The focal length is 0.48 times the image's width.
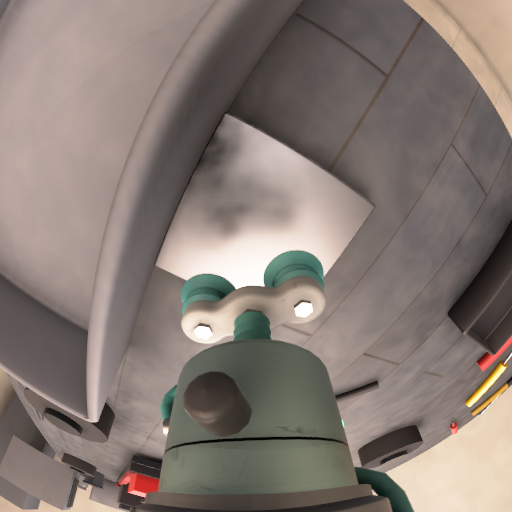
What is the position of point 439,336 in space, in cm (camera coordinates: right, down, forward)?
(24.5, 10.8, 25.3)

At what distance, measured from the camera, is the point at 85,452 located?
51.9cm

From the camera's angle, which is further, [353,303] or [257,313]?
[353,303]

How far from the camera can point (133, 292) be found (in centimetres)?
13.1

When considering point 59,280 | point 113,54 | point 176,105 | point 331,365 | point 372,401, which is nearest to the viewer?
point 176,105

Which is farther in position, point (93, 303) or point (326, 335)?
point (326, 335)

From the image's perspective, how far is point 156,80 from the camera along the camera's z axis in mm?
120

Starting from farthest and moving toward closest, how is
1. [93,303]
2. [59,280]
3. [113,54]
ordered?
[59,280], [113,54], [93,303]

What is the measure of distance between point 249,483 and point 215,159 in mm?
151

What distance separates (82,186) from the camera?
14.7 cm

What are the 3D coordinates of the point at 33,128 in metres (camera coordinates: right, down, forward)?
(-0.178, -0.102, 0.120)

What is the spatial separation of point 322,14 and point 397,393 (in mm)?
479

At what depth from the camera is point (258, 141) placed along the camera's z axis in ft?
0.450

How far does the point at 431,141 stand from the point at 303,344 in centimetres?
22.2

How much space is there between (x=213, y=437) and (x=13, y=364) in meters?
0.232

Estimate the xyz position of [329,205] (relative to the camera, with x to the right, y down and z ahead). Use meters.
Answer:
(0.049, -0.034, 0.157)

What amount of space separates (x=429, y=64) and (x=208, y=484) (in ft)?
0.840

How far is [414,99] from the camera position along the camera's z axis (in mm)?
133

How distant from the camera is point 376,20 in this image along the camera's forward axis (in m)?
0.104

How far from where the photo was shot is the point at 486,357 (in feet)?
0.951

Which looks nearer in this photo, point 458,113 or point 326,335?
point 458,113

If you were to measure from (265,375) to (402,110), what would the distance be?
0.192 metres

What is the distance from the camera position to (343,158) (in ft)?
0.511
